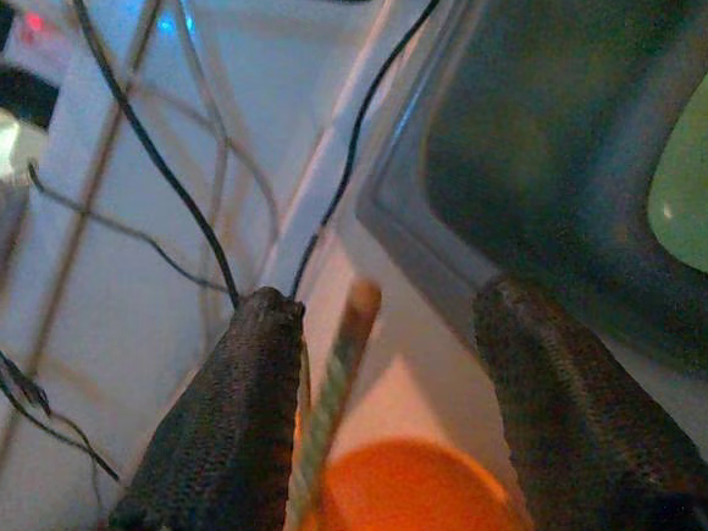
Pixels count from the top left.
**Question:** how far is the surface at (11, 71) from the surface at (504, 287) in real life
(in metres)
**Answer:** 0.476 meters

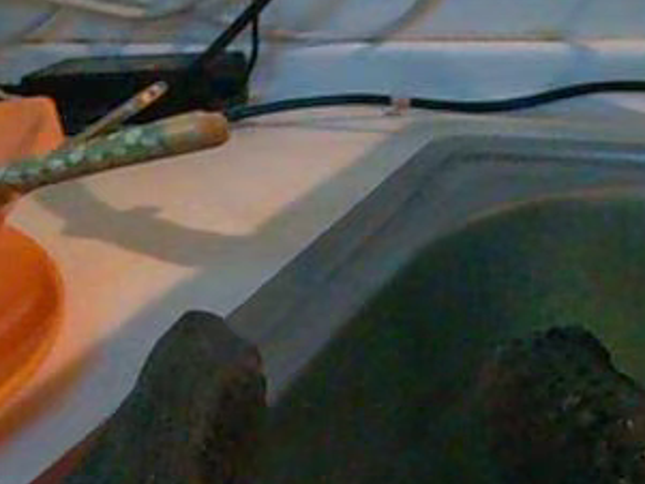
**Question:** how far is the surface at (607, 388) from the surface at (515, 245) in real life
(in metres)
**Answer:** 0.282 meters

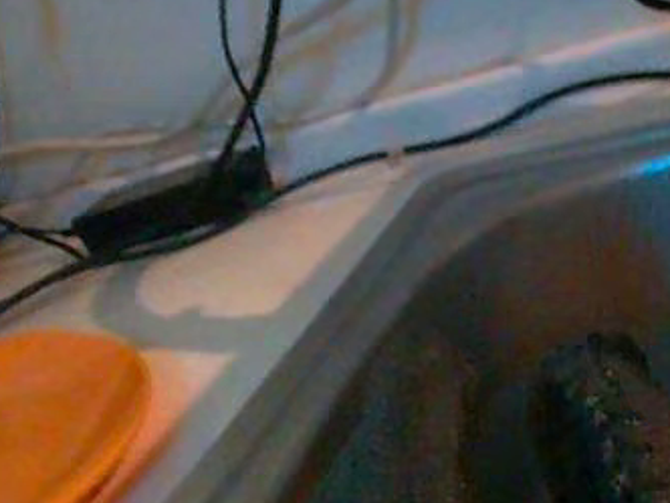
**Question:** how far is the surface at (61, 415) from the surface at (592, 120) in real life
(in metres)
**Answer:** 0.305 meters

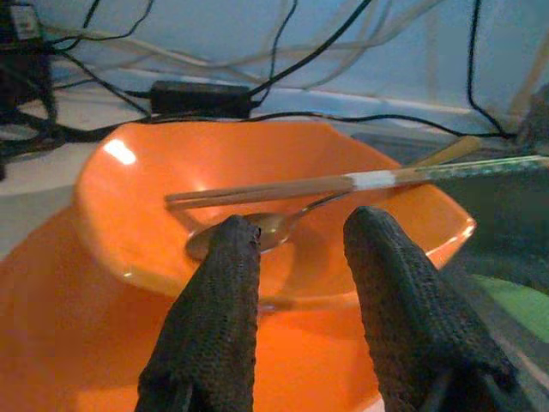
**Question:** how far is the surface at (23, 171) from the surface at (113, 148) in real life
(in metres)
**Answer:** 0.155 meters

